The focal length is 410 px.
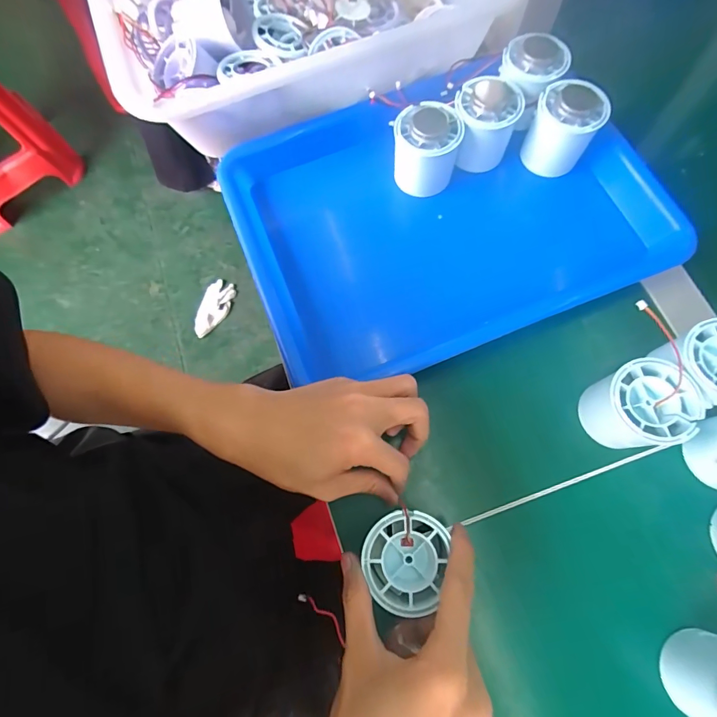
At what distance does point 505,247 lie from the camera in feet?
1.508

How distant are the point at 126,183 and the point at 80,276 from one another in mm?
337

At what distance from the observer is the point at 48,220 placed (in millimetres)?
1227

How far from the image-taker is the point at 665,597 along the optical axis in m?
0.300

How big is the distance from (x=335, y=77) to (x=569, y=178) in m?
0.232

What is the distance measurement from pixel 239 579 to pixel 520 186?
17.49 inches

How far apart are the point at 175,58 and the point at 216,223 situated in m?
0.928

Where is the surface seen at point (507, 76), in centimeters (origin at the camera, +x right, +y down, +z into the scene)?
(12.6, -23.9, 34.3)

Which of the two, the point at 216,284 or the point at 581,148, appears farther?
the point at 216,284

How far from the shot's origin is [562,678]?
296mm

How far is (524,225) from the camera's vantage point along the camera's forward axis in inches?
17.15

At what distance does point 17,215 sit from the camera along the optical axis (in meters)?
1.205

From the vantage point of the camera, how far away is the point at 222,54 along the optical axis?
34.6 cm

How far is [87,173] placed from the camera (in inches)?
50.28

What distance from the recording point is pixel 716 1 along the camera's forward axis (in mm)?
485

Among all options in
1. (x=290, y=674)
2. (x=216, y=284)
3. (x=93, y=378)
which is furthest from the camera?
(x=216, y=284)

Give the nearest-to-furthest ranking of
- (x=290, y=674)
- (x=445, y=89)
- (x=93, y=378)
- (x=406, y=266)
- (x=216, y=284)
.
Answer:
1. (x=93, y=378)
2. (x=290, y=674)
3. (x=445, y=89)
4. (x=406, y=266)
5. (x=216, y=284)

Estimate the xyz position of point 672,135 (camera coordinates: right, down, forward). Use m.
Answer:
(0.482, -0.342, 0.622)

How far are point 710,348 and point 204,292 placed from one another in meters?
1.131

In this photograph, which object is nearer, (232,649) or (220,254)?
(232,649)

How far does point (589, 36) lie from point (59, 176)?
53.98 inches

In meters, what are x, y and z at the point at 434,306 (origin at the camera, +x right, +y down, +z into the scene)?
(0.097, -0.066, 0.519)

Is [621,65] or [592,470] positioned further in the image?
[621,65]
